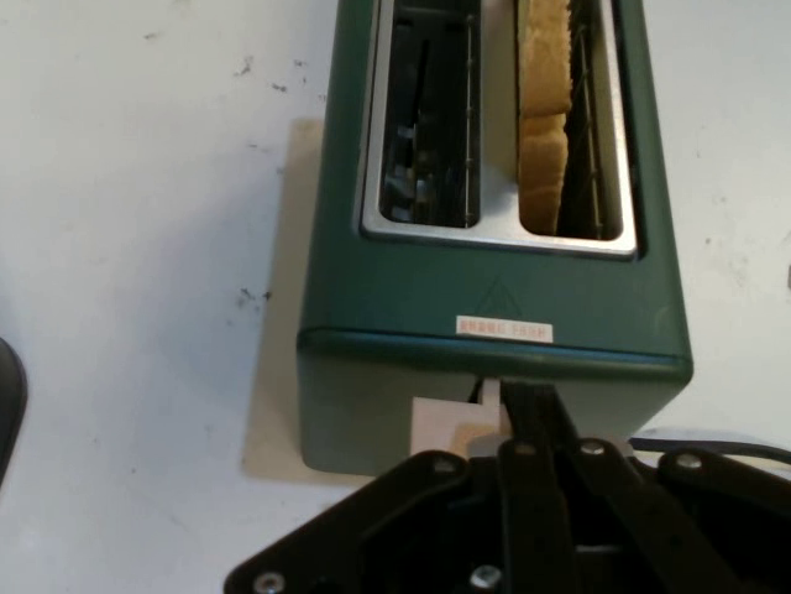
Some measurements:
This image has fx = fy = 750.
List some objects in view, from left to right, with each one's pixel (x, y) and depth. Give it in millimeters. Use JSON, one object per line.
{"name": "black plastic object", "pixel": [12, 380], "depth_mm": 368}
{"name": "green toaster", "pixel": [425, 277], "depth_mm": 241}
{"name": "black plastic object", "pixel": [431, 137], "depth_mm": 375}
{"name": "bread slice", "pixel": [544, 56], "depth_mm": 226}
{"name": "black plastic object", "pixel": [758, 451], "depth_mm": 390}

